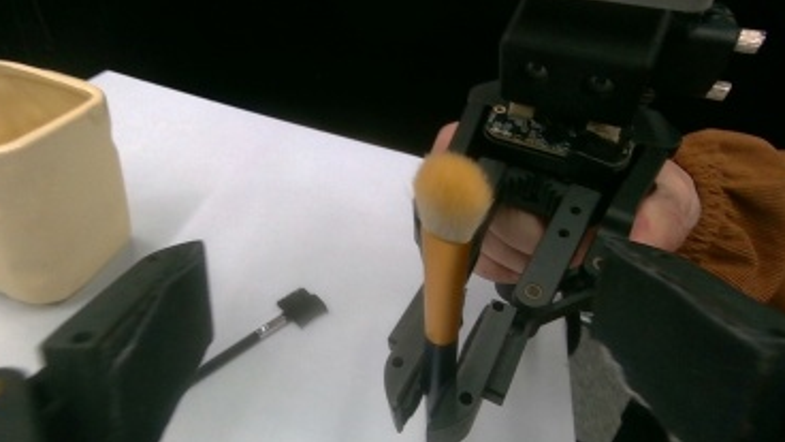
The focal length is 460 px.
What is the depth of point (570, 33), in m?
0.139
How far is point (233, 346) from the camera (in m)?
0.270
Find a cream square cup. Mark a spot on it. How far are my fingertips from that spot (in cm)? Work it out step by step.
Where the fingertips would meet: at (399, 260), depth ≈ 11.2 cm
Cream square cup: at (15, 195), depth ≈ 21.7 cm
Forward = object depth − fingertip depth = 21.7 − 11.2 = 10.5 cm
Right of the fingertips ≈ -17.1 cm
Down from the fingertips ≈ -2.4 cm
Distance = √(forward² + right² + down²) = √(10.5² + (-17.1)² + (-2.4)²) = 20.2 cm
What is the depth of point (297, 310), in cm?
29.9
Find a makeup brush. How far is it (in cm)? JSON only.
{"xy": [451, 188], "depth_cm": 6.0}
